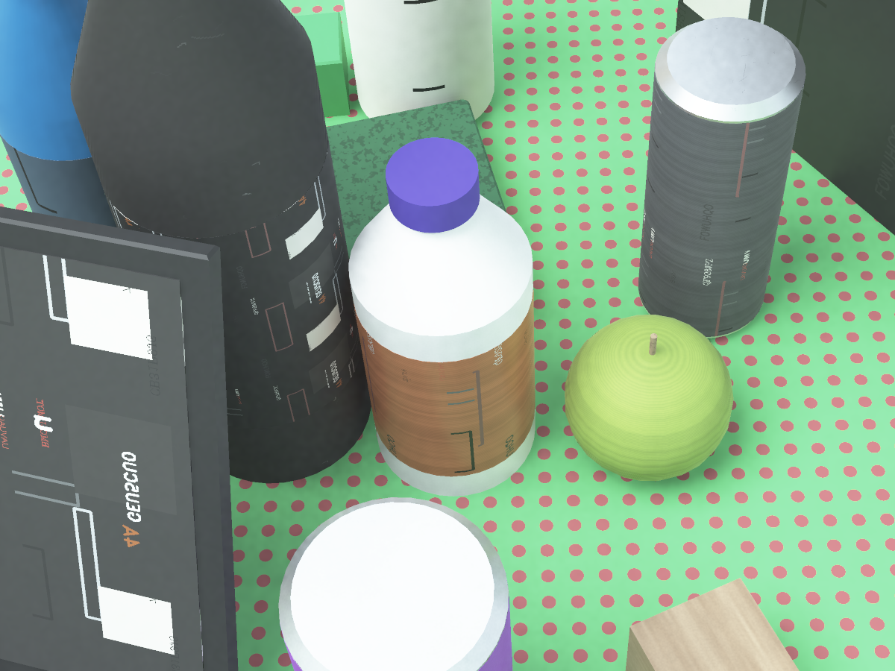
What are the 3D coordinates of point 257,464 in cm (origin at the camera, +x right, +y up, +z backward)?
(-7.4, -5.0, -57.5)

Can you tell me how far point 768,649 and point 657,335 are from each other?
12.3 cm

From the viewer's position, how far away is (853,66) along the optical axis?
609mm

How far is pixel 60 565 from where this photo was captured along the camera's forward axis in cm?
49.1

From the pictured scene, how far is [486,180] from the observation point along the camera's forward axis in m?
0.638

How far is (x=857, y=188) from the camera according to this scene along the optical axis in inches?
25.53

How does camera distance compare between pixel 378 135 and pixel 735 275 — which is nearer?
pixel 735 275

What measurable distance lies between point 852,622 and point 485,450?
0.147m

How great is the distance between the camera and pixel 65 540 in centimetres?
48.4

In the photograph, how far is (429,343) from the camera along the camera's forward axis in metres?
0.497

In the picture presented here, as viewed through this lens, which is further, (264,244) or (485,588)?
(264,244)

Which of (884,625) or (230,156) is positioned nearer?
(230,156)

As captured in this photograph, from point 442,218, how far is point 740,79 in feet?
0.409

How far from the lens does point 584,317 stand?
626mm

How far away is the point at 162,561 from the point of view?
1.564ft

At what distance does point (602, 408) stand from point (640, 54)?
0.806ft

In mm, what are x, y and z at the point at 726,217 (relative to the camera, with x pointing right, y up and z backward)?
(104, 44, -551)
